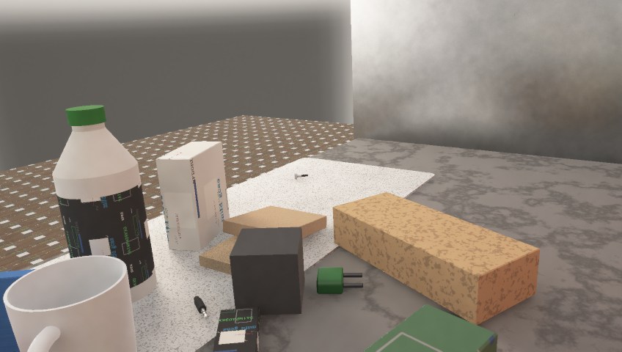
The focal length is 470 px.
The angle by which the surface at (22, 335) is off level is 87 deg.
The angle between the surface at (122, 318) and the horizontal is 87 deg.
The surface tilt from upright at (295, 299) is 0 deg.
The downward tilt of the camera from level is 17 deg.
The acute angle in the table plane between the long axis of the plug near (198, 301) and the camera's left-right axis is 63 deg.
